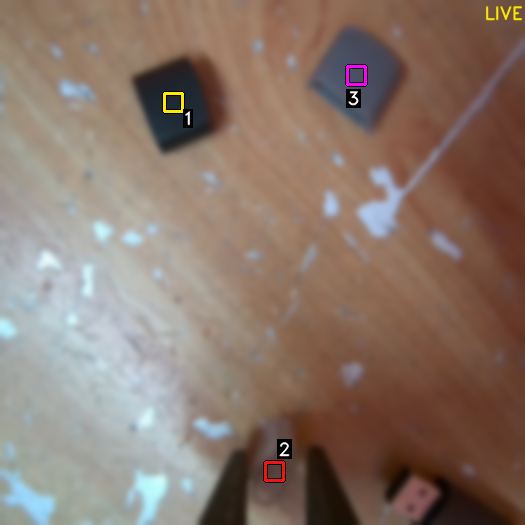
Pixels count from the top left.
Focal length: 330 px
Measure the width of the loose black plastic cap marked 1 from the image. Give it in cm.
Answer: Approx. 1.5 centimetres.
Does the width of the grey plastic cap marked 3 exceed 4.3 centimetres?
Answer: No.
